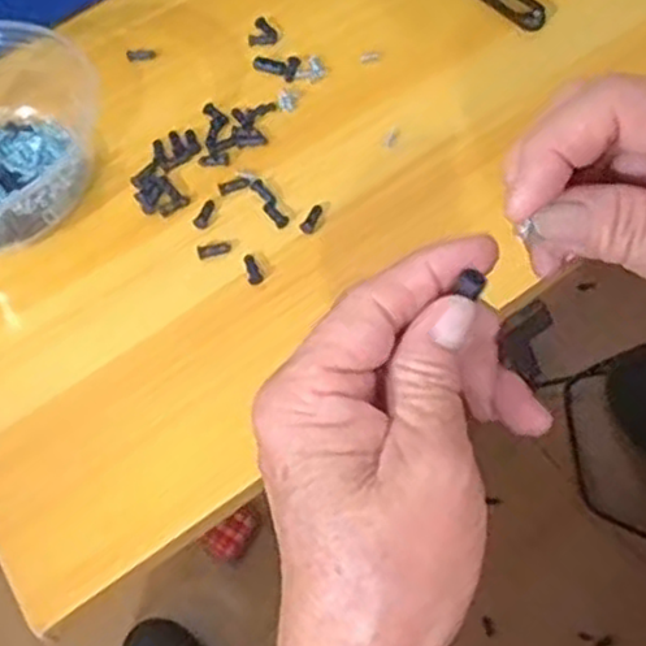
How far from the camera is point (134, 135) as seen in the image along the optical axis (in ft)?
1.627

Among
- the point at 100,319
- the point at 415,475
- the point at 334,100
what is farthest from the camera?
the point at 334,100

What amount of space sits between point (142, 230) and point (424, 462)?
283mm

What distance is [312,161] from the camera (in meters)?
0.475

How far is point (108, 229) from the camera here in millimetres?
465

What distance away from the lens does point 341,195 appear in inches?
18.19

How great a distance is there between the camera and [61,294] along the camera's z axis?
45.0cm

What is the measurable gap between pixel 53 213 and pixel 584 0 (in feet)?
1.371

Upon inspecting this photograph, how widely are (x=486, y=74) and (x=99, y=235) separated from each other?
0.763 ft

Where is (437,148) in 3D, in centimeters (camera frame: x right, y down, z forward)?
(6.3, -9.6, 47.1)

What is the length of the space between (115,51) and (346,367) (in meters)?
0.381

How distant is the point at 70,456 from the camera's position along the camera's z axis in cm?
41.3

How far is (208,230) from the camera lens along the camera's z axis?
0.456 m

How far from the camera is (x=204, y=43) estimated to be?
529 millimetres

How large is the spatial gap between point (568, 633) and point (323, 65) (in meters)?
0.599

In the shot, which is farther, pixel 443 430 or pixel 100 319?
pixel 100 319

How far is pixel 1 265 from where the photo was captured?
0.457 m

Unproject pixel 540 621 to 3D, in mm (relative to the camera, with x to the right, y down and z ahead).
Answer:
(206, 278, 852)

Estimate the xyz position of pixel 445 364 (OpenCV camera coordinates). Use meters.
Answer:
(0.034, 0.011, 0.244)

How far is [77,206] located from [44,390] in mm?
105

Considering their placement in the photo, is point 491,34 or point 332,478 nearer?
point 332,478

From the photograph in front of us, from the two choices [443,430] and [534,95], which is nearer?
[443,430]

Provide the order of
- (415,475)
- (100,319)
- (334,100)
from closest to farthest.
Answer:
1. (415,475)
2. (100,319)
3. (334,100)
